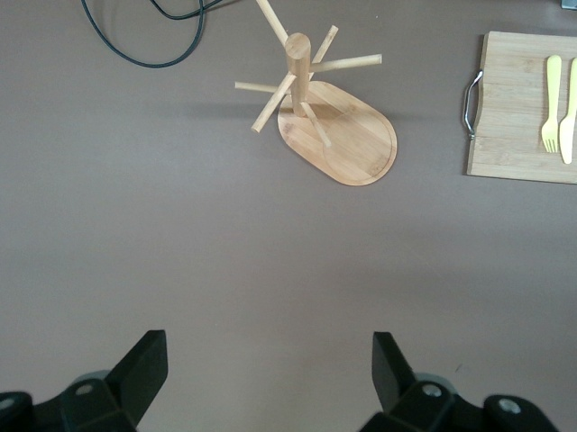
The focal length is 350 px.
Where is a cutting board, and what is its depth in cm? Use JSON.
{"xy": [508, 150], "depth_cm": 59.6}
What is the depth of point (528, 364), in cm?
64.7
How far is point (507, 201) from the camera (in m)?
0.619
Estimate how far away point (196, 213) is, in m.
0.636
